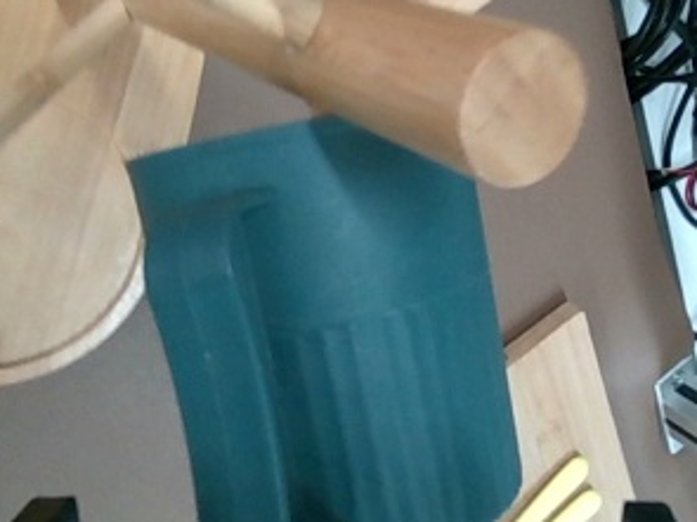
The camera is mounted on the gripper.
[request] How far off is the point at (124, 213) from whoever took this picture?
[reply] 0.409 m
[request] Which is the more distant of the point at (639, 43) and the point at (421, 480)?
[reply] the point at (639, 43)
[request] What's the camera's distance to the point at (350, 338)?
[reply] 0.187 m
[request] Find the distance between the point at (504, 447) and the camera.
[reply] 0.210 m
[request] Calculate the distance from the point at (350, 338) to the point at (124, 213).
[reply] 0.246 m
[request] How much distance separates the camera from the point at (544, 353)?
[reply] 0.573 m
